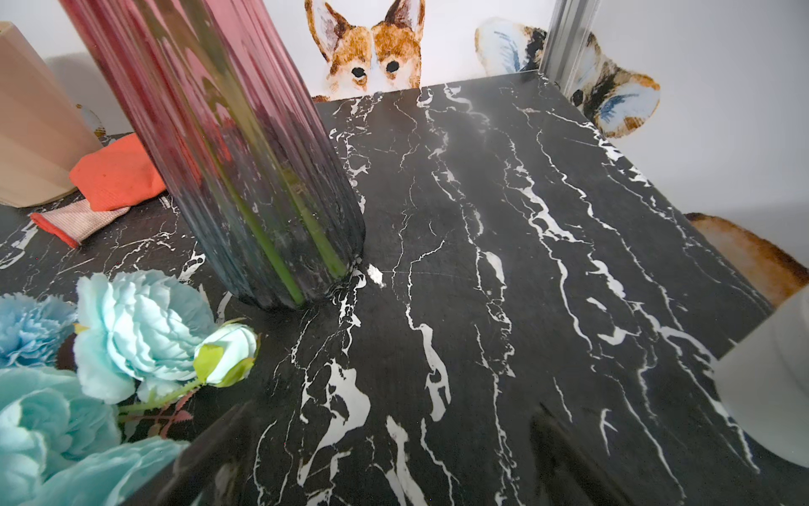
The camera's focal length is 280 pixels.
the aqua bloom at (147, 318) position wrt fingertips - 115 mm to the left, 5 mm up, 42 mm forward.
